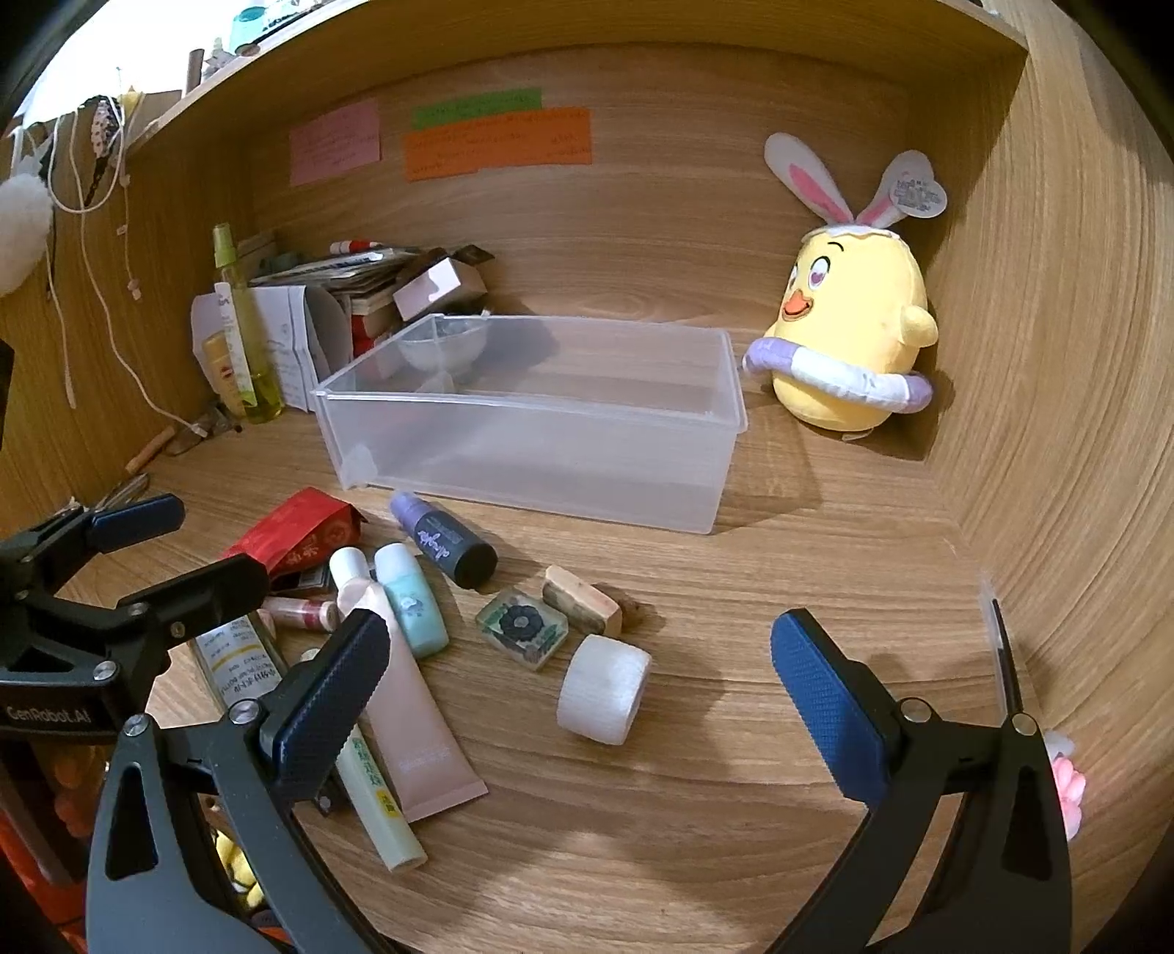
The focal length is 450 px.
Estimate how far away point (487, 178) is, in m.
0.386
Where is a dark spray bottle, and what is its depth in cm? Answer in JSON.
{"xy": [445, 540], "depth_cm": 22.0}
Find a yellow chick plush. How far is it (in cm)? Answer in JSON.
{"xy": [852, 331], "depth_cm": 26.6}
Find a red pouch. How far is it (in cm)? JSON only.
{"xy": [294, 536], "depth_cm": 21.4}
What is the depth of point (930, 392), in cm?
25.9
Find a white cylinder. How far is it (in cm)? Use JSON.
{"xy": [606, 690], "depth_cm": 14.6}
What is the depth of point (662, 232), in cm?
39.1
